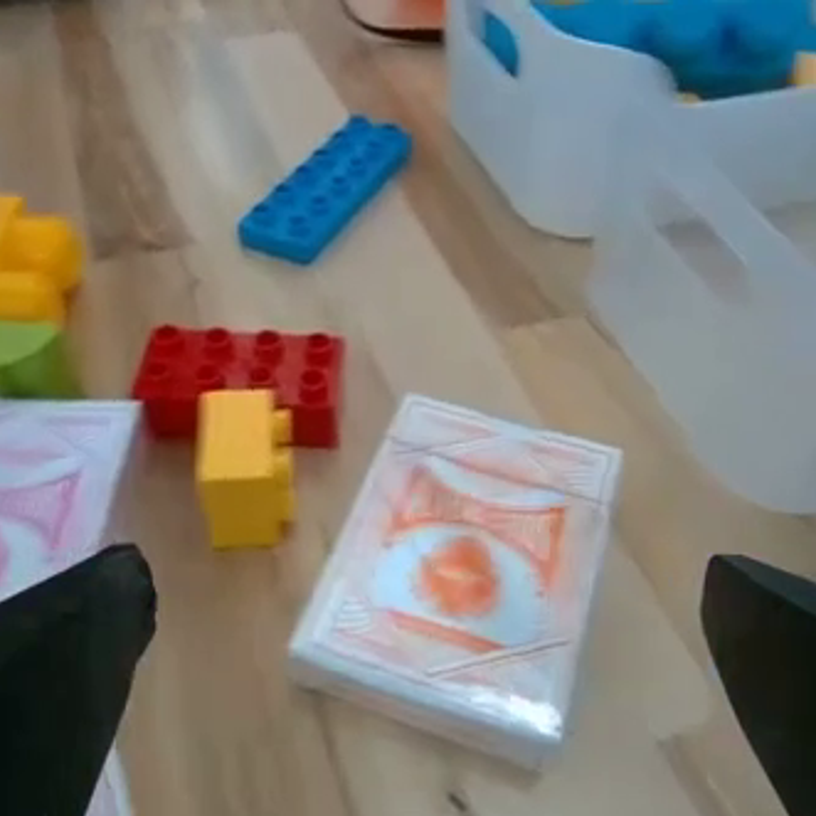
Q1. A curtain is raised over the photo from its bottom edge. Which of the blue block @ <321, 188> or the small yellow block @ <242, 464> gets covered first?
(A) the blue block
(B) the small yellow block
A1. (B)

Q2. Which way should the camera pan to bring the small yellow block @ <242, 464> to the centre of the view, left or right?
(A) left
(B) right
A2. (A)

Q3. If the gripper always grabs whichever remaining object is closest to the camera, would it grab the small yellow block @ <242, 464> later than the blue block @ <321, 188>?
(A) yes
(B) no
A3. (B)

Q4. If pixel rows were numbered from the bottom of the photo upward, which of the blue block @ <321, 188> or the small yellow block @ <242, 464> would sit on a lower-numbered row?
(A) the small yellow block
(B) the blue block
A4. (A)

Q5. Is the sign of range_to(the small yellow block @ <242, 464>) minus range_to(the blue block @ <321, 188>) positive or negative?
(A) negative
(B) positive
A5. (A)

